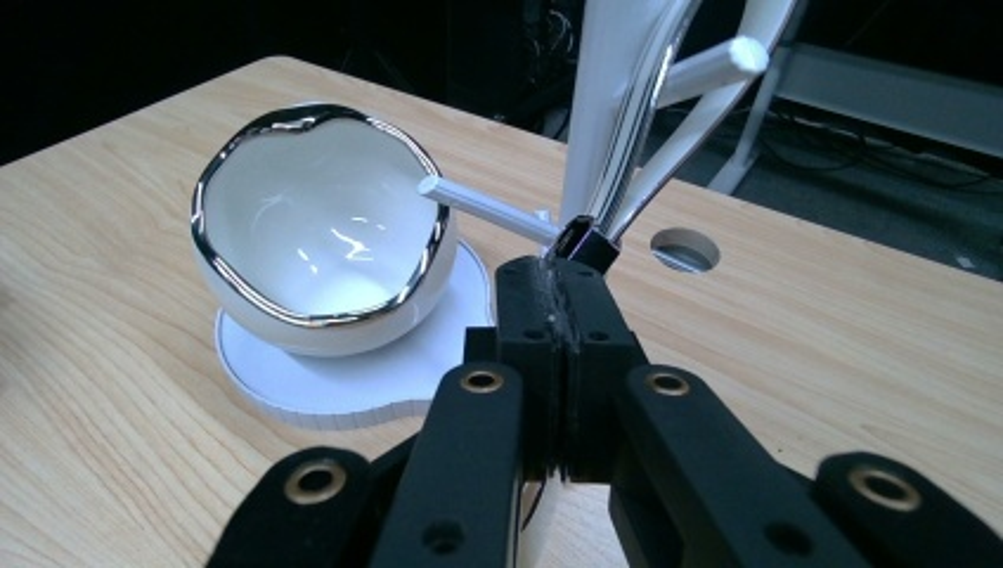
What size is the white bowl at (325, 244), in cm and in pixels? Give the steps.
Actual span: about 12.4 cm
Edges: (192, 229), (455, 229)
Span in pixels = 455 - 192 = 263 px
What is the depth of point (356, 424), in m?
0.272
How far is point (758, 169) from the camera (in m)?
1.558
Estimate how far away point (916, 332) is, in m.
0.321
